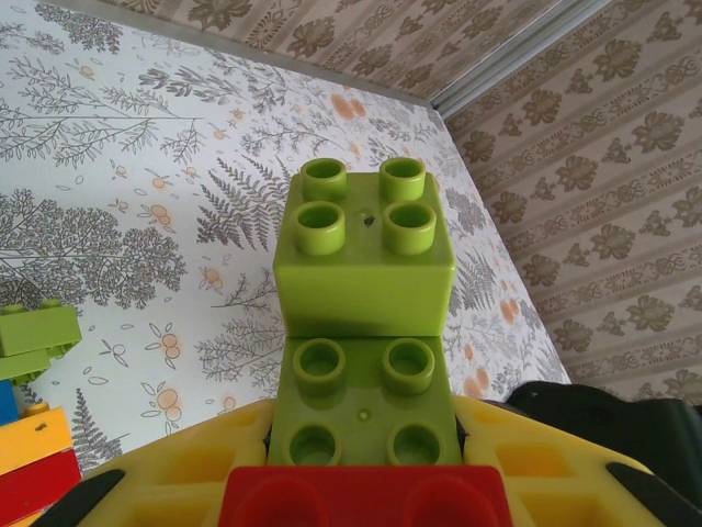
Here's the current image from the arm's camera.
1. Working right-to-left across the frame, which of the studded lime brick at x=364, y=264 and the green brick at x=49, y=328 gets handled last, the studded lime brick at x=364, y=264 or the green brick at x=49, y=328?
the green brick
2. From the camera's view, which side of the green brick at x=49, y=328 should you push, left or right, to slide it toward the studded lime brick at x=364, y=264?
left
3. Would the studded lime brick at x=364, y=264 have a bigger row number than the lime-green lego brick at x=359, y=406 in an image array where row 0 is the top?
no
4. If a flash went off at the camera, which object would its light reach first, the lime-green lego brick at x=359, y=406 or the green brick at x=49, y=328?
the lime-green lego brick
